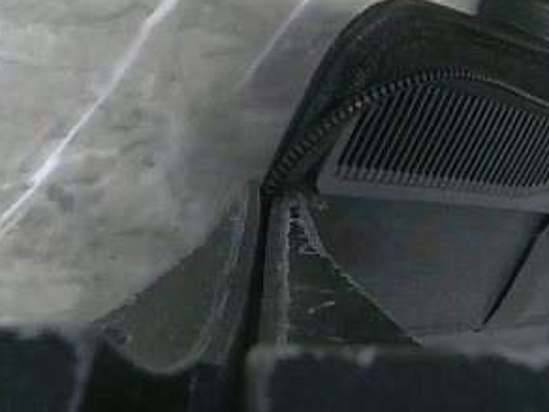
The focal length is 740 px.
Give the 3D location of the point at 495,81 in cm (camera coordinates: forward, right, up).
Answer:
(14.8, 4.5, 2.5)

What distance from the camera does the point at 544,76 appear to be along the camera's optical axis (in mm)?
153

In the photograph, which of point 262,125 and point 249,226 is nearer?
point 249,226

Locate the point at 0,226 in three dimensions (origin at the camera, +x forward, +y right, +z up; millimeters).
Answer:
(194, -70, -5)

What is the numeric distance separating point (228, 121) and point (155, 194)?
0.094 ft

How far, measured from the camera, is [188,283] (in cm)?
9.6

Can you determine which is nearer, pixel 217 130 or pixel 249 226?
pixel 249 226

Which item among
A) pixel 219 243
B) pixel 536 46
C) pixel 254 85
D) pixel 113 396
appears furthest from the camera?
pixel 254 85

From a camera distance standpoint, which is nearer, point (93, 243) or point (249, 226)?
point (249, 226)

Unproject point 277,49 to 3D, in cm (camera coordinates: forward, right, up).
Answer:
(20.1, 0.1, 4.3)

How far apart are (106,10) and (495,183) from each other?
0.337 feet

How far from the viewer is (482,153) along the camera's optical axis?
15.7cm

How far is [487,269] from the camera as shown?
7.18 inches

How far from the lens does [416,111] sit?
0.473 feet

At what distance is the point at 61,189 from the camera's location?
0.196 meters

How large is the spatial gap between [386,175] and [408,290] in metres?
0.037

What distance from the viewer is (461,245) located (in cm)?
17.2

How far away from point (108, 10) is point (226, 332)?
12.4 centimetres

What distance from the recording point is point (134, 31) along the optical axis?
18.5 cm

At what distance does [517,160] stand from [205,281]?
0.094 meters

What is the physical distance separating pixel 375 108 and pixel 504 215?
0.052m

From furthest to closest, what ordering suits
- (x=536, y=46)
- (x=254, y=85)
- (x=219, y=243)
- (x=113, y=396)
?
1. (x=254, y=85)
2. (x=536, y=46)
3. (x=219, y=243)
4. (x=113, y=396)

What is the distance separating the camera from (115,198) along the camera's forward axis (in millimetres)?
202
